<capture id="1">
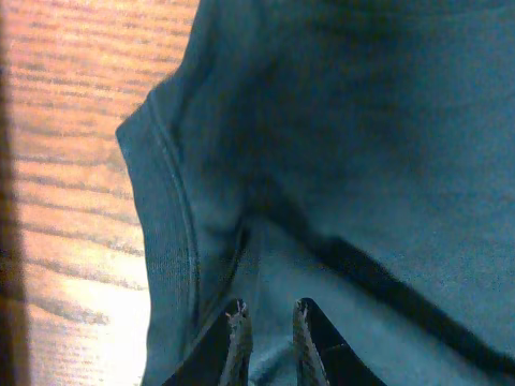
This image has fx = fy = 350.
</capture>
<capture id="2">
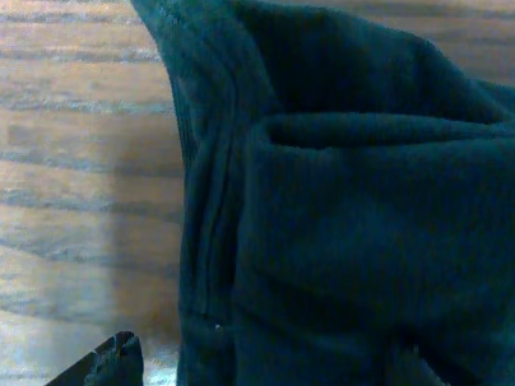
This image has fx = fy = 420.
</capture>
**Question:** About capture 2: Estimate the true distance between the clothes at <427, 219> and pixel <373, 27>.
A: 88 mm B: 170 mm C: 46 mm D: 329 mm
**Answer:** C: 46 mm

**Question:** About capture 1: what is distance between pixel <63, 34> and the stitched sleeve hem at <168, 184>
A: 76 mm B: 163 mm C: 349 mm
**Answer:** A: 76 mm

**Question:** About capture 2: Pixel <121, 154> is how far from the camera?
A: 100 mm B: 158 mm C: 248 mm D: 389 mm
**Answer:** A: 100 mm

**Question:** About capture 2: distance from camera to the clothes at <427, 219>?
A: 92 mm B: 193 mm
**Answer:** A: 92 mm

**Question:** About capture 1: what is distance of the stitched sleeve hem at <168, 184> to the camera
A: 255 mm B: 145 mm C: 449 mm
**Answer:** B: 145 mm

